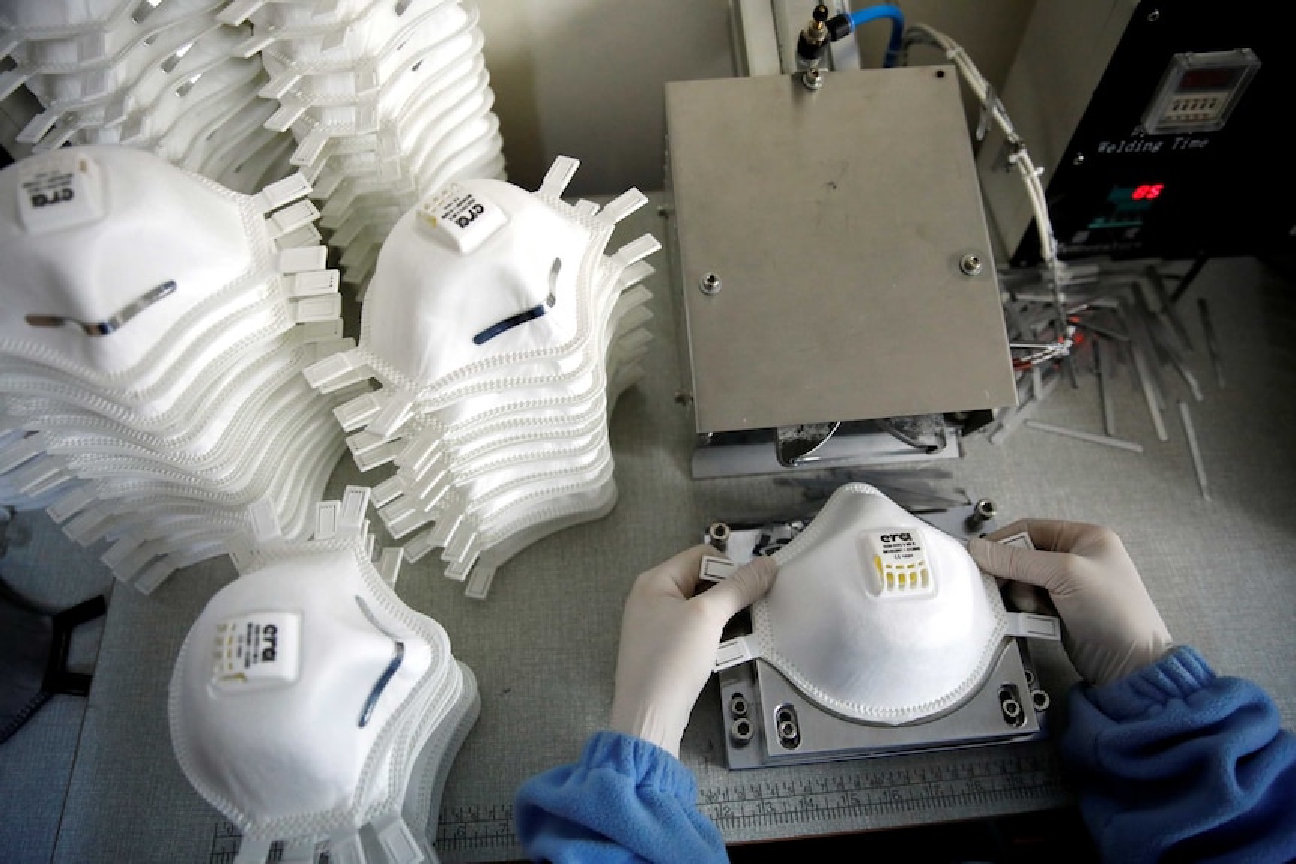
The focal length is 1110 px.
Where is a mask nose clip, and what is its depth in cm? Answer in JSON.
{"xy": [526, 313], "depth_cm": 55.8}
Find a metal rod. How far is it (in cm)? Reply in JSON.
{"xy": [1086, 436], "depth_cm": 76.0}
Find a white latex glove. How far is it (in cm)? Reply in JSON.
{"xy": [675, 642], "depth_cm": 62.7}
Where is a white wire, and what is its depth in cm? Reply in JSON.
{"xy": [1021, 170], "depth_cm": 70.7}
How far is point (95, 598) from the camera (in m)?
0.72
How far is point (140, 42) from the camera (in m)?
0.57
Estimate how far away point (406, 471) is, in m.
0.59
